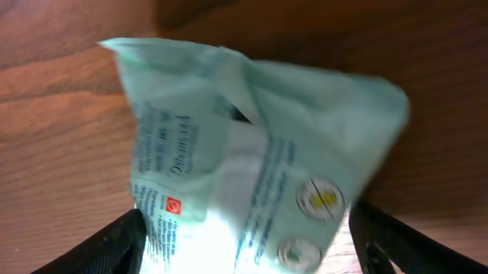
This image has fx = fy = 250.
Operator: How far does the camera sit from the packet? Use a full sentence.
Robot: From where the picture was taken, the packet is about 0.08 meters away.
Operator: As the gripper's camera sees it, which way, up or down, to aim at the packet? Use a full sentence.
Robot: To line up on the packet, the camera view shows the gripper should go up.
